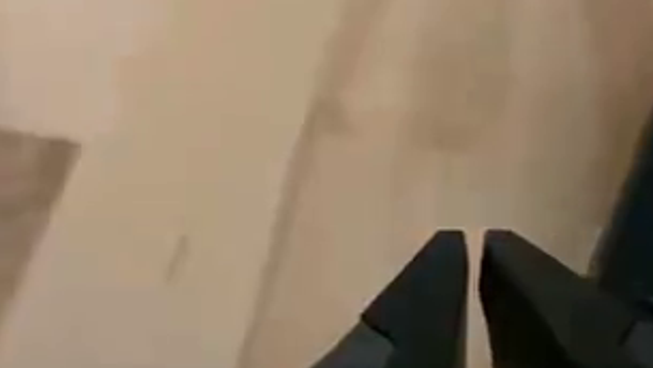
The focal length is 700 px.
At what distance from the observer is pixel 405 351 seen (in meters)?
0.067

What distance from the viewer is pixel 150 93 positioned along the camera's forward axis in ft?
0.553

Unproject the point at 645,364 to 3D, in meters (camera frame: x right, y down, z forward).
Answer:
(0.030, 0.017, 0.062)

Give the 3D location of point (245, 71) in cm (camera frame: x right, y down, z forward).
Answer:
(-1.9, -2.8, 17.1)

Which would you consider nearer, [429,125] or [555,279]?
[555,279]

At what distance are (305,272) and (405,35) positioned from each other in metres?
0.068

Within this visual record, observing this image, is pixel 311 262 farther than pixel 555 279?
Yes

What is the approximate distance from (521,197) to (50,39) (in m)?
0.120

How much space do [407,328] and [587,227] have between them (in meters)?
0.092

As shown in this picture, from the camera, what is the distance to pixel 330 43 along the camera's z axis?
0.175 metres

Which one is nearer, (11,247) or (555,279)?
(555,279)

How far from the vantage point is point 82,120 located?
16.5 cm

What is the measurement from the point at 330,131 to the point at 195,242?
3.9 cm

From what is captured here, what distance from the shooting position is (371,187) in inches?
6.14

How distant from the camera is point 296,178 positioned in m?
0.157

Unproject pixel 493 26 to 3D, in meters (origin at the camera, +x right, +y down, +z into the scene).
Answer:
(0.044, -0.042, 0.178)

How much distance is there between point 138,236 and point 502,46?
0.099 meters

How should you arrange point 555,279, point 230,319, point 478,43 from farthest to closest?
point 478,43, point 230,319, point 555,279

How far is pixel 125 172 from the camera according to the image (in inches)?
6.25

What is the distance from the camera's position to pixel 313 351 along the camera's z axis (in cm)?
13.9

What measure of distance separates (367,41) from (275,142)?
0.037m

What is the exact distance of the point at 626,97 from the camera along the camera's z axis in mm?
167

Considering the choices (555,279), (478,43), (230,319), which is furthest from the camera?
(478,43)
